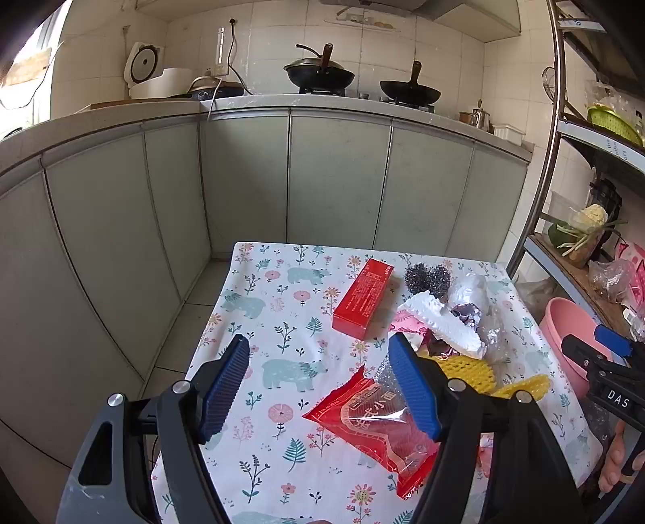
Answer this for the image: the point at <193, 294> closer to the camera than the point at <390, 128>?
A. Yes B. No
B. No
Tell me how far into the scene the point at <399, 147> sits, measured from the camera.
A. 0.87m B. 1.89m
A. 0.87m
Depth to the point at <261, 121>, please.
A. 0.81m B. 0.55m
A. 0.81m
Estimate the real-world distance between the point at <399, 147> and the point at <140, 290>.
A. 0.36m B. 1.79m C. 0.61m D. 1.05m
D. 1.05m
The point at <323, 163> or the point at <140, 290>, farther from camera?
A. the point at <140, 290> B. the point at <323, 163>
B. the point at <323, 163>
What distance separates the point at <374, 157> from the camera?
A. 0.90m B. 0.44m
A. 0.90m
